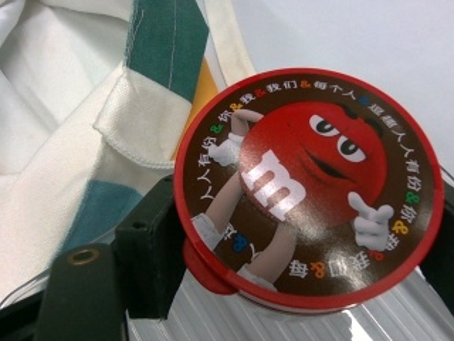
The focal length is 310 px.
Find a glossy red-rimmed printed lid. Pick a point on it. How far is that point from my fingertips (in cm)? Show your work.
Where the fingertips would meet: at (294, 188), depth ≈ 11.2 cm
Glossy red-rimmed printed lid: at (309, 196), depth ≈ 7.7 cm
Ahead = object depth − fingertip depth = 7.7 − 11.2 = -3.5 cm
Right of the fingertips ≈ 0.1 cm
Down from the fingertips ≈ 0.0 cm
Distance = √(ahead² + right² + down²) = √((-3.5)² + 0.1² + 0.0²) = 3.5 cm
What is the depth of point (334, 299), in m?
0.066
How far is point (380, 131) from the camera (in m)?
0.085
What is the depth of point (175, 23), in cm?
15.3
